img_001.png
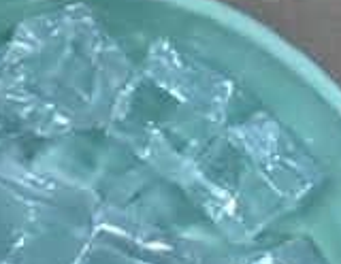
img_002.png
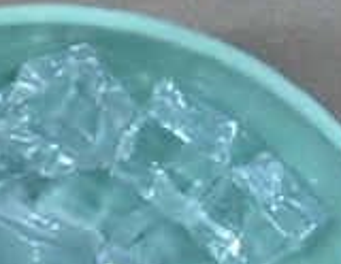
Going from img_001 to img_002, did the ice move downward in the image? yes
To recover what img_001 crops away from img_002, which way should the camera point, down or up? up
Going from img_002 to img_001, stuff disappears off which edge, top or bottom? top
